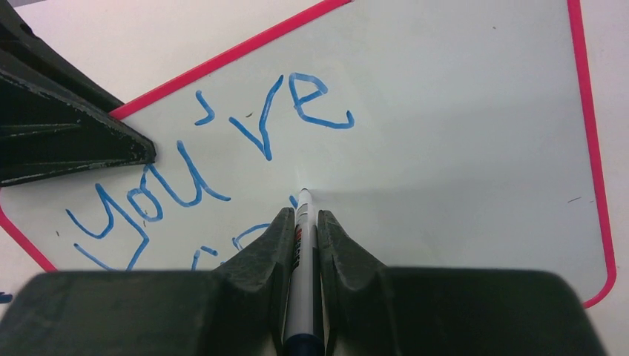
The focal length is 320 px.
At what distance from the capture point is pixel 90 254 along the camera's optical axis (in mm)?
208

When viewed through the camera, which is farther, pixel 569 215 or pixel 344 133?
pixel 569 215

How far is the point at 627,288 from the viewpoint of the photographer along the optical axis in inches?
10.32

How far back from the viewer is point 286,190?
197 mm

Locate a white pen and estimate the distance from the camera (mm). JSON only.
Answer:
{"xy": [302, 274], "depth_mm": 100}

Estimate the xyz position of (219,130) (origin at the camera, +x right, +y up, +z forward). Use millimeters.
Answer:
(-52, 26, 181)

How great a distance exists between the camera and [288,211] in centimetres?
13.8

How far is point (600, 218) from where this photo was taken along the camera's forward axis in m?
0.217

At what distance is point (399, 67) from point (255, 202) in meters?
0.114

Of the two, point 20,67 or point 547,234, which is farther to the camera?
point 547,234

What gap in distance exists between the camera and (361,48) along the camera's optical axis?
0.553 feet

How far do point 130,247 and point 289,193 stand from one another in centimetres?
11.1

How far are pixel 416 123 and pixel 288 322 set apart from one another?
13.9cm

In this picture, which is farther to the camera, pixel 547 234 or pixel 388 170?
pixel 547 234

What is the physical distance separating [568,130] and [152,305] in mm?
236

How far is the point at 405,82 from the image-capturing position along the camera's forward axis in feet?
0.575

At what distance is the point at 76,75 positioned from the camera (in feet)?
0.564

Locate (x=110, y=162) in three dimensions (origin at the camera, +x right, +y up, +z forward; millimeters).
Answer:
(-112, 9, 177)
